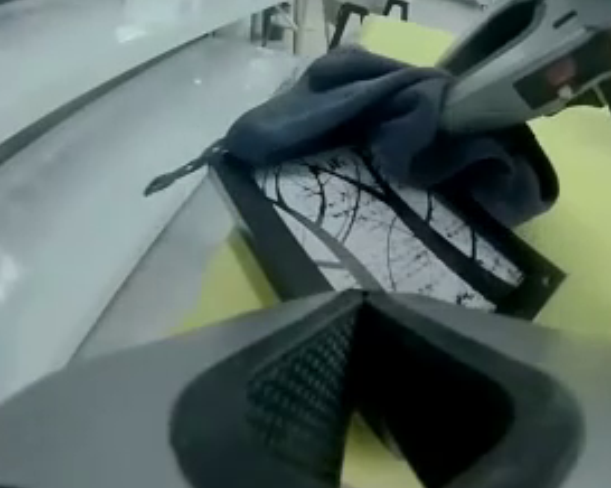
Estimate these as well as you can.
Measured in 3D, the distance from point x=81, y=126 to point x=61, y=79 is 0.811 m.
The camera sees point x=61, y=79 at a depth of 0.429 m.
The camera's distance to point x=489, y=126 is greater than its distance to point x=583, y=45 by 0.059 m.
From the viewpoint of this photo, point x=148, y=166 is 1.044 m away.
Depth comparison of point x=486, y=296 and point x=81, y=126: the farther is point x=81, y=126.
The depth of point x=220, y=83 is 1.437 m.
